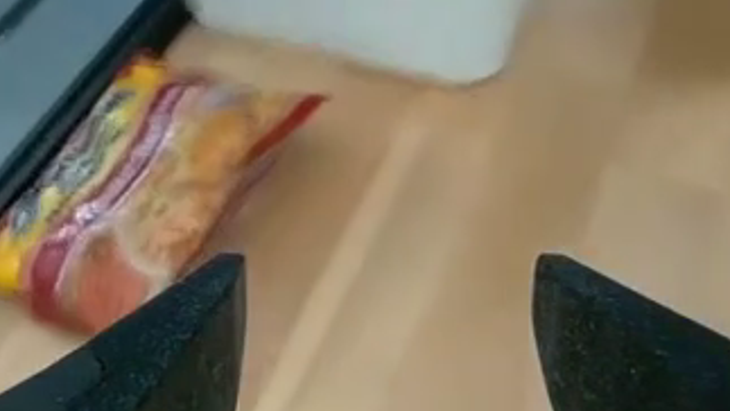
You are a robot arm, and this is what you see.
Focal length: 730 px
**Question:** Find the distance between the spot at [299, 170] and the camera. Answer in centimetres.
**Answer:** 34.4

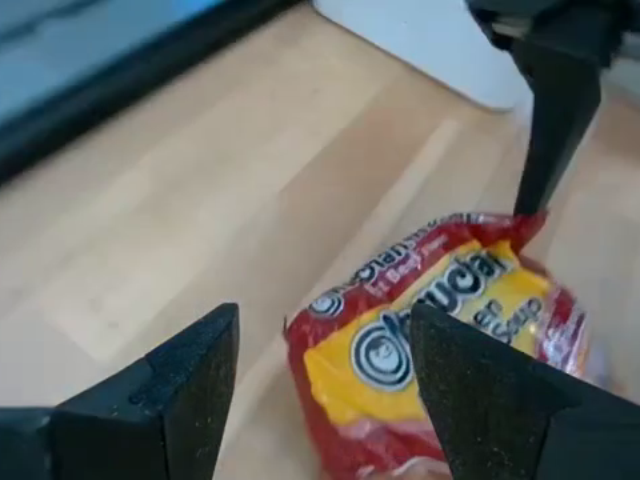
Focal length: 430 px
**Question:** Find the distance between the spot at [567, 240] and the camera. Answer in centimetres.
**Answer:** 27.0

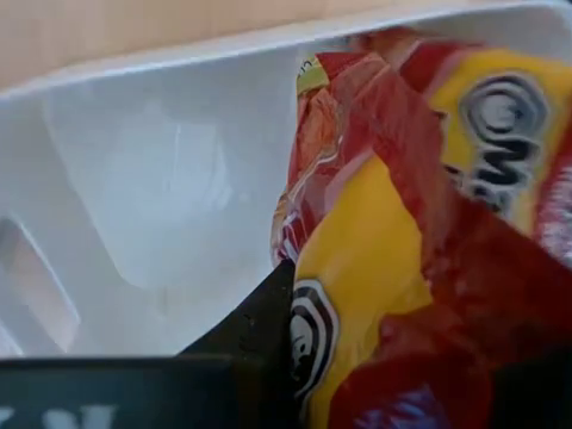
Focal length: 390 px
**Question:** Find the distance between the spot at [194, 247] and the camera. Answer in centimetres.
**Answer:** 20.7

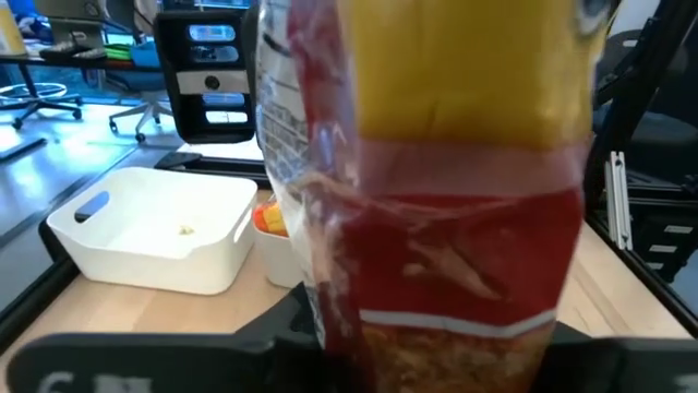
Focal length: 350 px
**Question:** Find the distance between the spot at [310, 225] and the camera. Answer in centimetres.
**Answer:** 6.2

